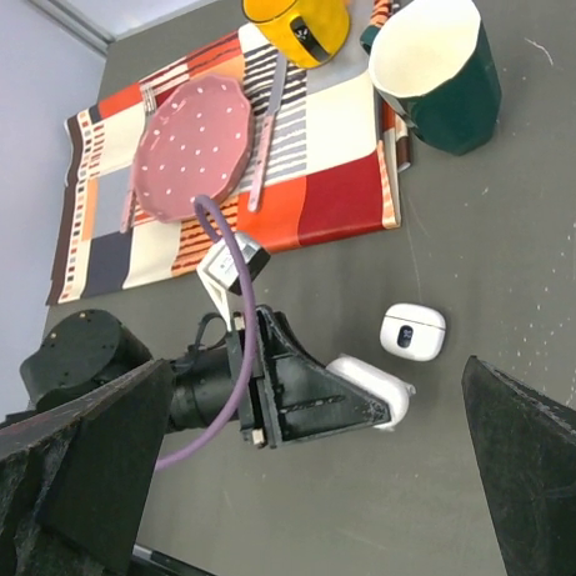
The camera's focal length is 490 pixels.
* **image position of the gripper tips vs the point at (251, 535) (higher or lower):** Higher.
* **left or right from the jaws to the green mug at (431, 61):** Right.
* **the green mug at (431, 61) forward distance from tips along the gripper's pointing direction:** 12 inches.
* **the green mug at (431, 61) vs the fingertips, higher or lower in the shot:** Higher.
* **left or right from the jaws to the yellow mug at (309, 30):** Left.
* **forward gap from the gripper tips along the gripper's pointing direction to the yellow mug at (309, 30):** 17 inches.
